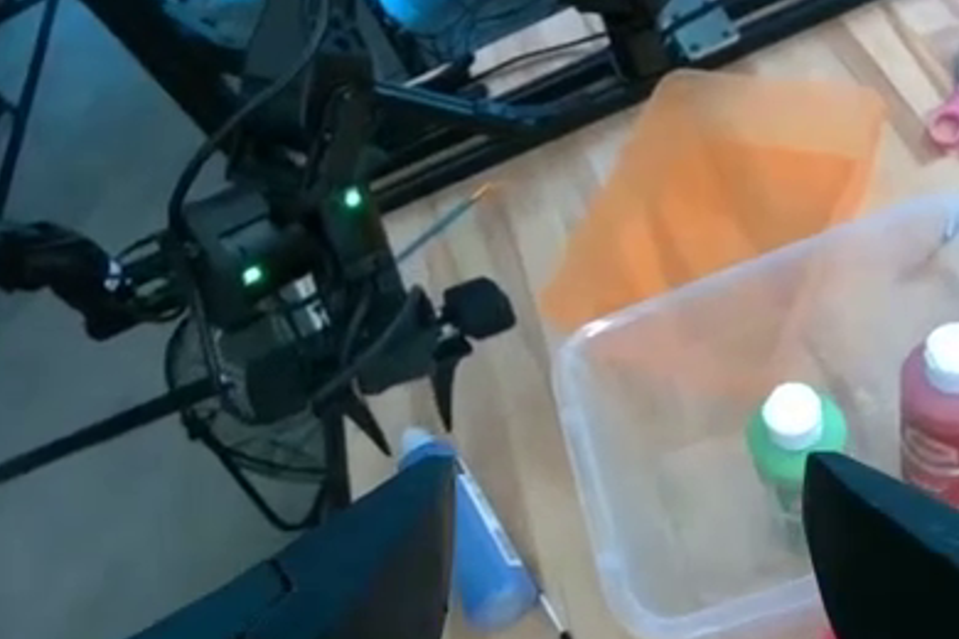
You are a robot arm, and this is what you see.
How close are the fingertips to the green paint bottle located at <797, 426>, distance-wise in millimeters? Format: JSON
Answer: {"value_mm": 290}
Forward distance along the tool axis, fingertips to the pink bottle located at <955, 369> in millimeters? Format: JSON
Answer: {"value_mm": 250}
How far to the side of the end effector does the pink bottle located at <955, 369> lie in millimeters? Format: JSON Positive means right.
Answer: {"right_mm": 167}
